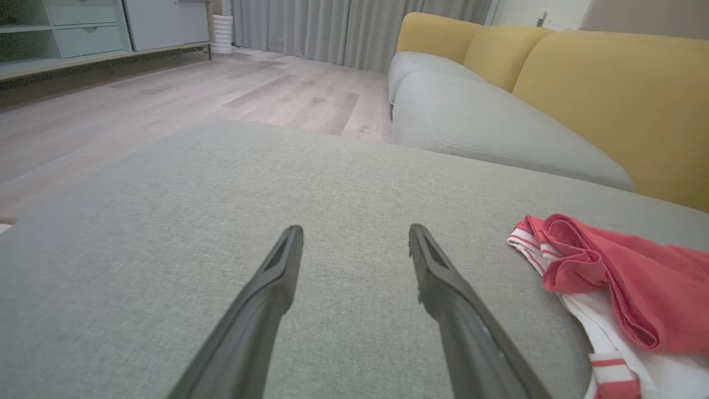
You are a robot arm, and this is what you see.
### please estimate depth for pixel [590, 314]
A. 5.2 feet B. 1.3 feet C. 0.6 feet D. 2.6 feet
C

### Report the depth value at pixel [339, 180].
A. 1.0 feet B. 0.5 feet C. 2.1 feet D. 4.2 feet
A

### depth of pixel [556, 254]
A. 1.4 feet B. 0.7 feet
B

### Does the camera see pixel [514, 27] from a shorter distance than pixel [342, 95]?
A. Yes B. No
A

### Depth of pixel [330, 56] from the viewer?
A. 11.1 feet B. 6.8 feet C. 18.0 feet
A

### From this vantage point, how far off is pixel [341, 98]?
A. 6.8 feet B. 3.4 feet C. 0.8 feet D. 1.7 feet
A

